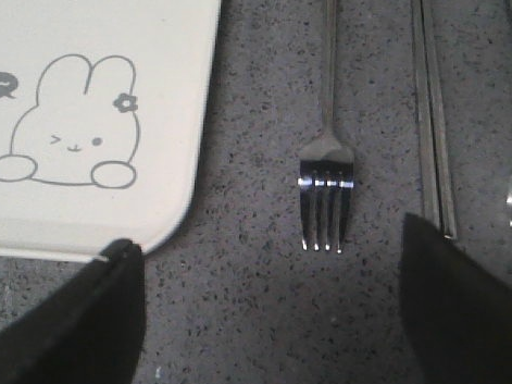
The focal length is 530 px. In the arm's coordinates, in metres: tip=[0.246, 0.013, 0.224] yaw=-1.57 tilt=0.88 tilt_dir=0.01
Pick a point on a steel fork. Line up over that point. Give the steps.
Steel fork: at (325, 182)
Where the gripper would land: (283, 347)
Offset right in the image: about 0.022 m
Offset up in the image: about 0.067 m
Image right, in the arm's axes = (cos(yaw), sin(yaw)) = (cos(-1.57), sin(-1.57)) = (0.001, -1.000)
Image up, in the arm's axes = (-sin(yaw), cos(yaw)) = (1.000, 0.001)
Move = offset right * image right + offset up * image up = 0.022 * (0.001, -1.000) + 0.067 * (1.000, 0.001) = (0.067, -0.022) m
Goal = tip + move = (0.246, 0.013) + (0.067, -0.022) = (0.313, -0.009) m
Distance to move = sqrt(0.067^2 + (-0.022)^2) = 0.071 m
Lined up before moving (within 0.02 m)? 0.071 >= 0.02, so no
